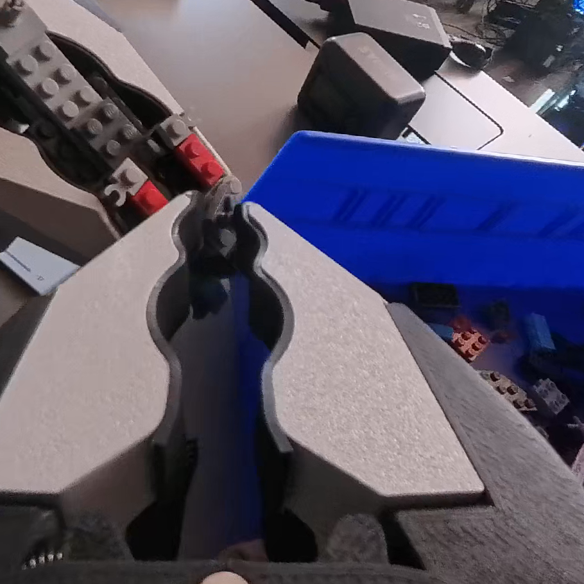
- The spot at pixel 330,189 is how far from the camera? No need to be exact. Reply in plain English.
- Looks like 10 inches.
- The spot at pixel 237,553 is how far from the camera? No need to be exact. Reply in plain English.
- Looks like 9 inches.
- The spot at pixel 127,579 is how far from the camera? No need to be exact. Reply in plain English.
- Looks like 2 inches.
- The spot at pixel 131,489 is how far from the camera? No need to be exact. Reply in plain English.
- Looks like 3 inches.
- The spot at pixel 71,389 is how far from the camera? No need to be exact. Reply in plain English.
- Looks like 3 inches.
